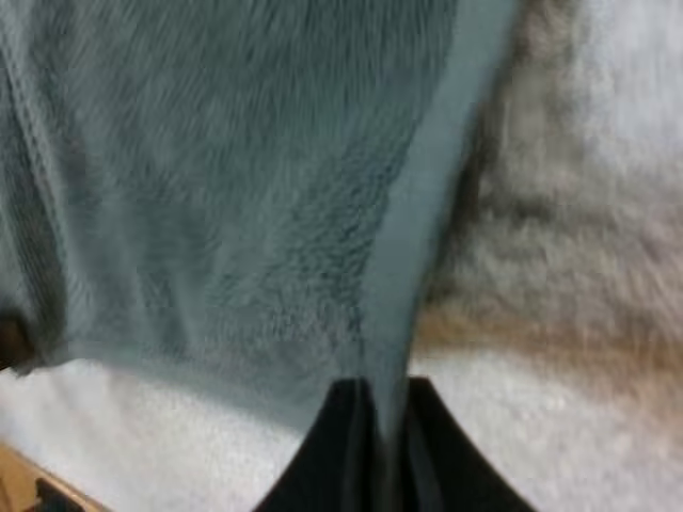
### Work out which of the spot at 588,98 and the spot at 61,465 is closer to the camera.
The spot at 588,98, I think.

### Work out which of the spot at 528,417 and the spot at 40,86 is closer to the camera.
The spot at 528,417, I think.

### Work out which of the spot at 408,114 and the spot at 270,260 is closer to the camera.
The spot at 408,114, I think.

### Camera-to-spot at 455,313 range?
About 0.128 meters from the camera.

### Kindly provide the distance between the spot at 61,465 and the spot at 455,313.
Close to 0.346 meters.

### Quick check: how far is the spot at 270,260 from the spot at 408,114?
roughly 0.051 meters

